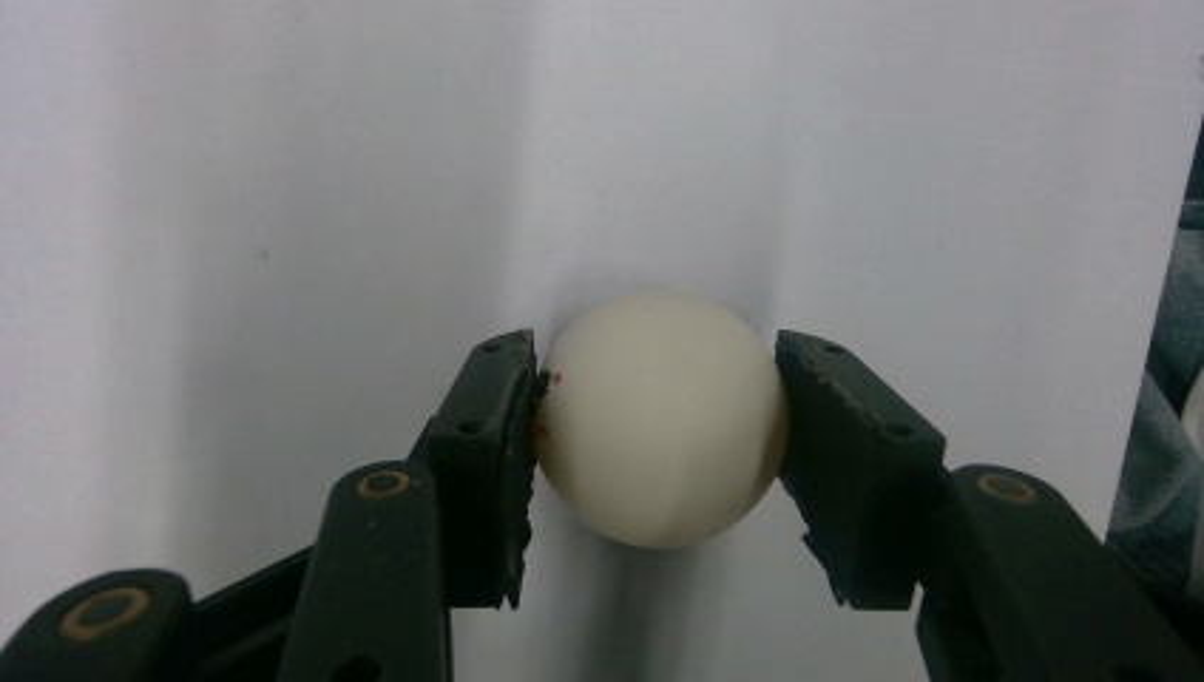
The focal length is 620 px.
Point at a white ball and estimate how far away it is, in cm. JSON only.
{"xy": [663, 410], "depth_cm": 7.6}
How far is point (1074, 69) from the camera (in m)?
0.114
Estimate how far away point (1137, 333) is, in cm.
12.2
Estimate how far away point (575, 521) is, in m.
0.127
